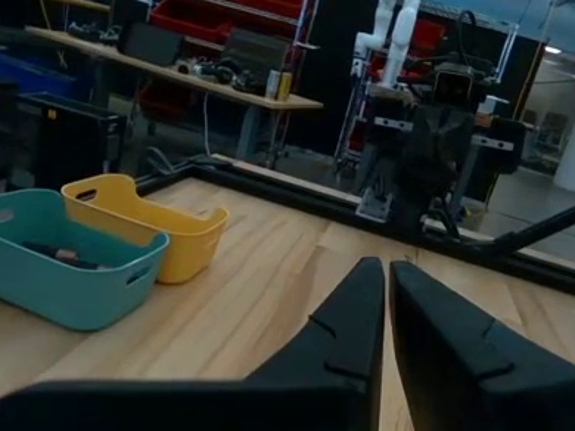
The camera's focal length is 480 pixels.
The teal bin at (81, 298) lies ahead of the gripper tips, along the gripper axis, by 211 millimeters.
Before approaching the teal bin at (81, 298), the arm must first move 204 millimeters to the left and 139 millimeters down.
